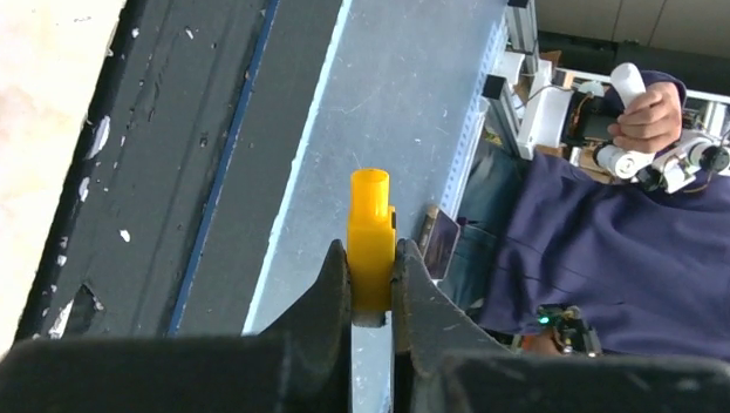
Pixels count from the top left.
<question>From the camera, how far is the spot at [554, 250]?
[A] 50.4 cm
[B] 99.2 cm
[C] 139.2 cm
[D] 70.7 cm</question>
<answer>B</answer>
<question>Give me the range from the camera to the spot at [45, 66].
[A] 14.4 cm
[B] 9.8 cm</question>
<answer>A</answer>
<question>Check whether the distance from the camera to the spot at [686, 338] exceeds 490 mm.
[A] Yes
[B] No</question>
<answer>A</answer>
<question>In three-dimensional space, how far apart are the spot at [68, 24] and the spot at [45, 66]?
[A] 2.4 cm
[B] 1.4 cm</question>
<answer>B</answer>
